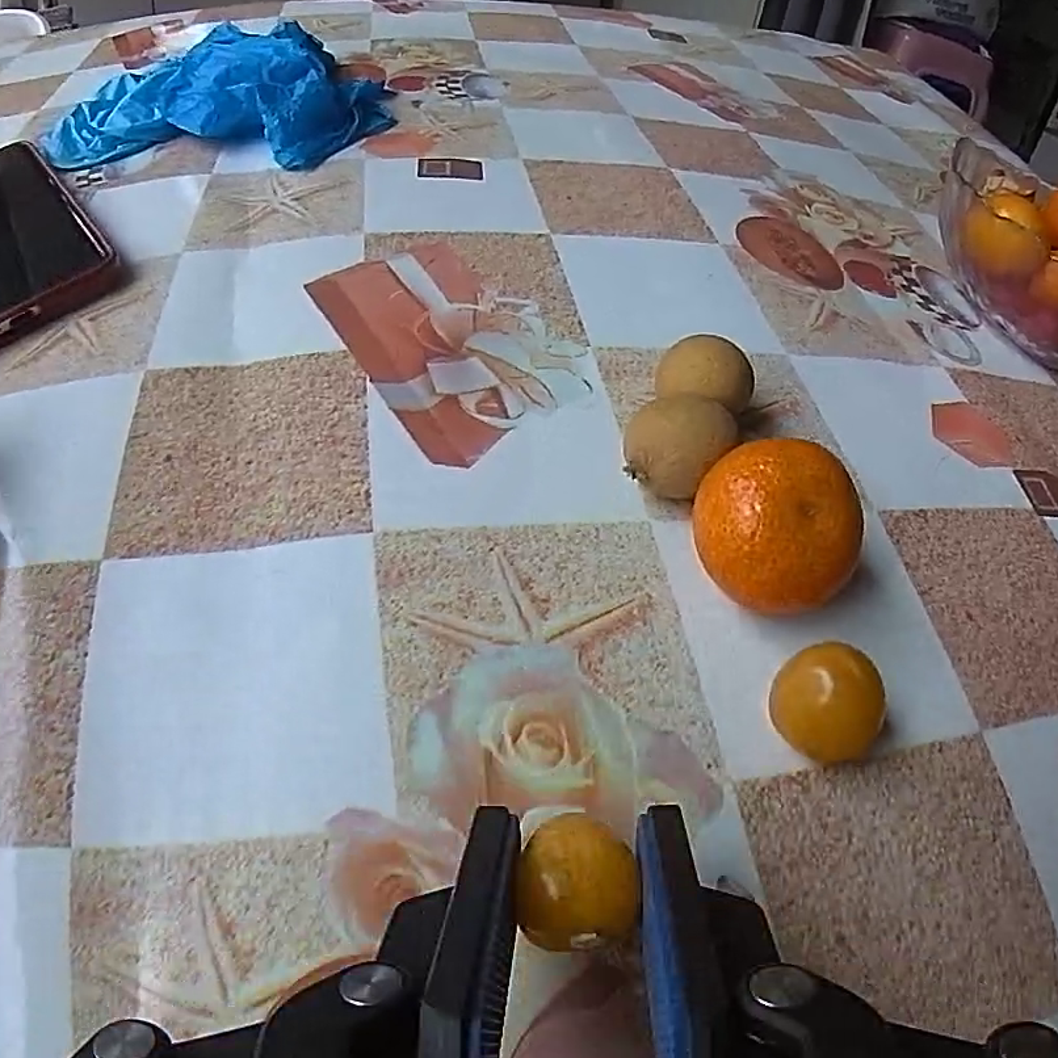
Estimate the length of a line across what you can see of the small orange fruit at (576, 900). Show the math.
Physical size ≈ 2.1 cm
Edge pixels: (576, 811), (576, 951)
Size in the image = 951 − 811 = 140 px
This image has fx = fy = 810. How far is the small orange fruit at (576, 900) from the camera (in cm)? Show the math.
Distance from the camera = focal length × physical size ÷ size in the image = 810 × 2.1 ÷ 140 = 12.2 cm
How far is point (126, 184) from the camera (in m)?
0.25
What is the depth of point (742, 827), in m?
0.15
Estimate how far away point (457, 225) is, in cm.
25.2
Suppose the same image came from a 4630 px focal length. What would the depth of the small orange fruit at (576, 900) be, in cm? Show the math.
Distance from the camera = focal length × physical size ÷ size in the image = 4630 × 2.1 ÷ 140 = 69.5 cm
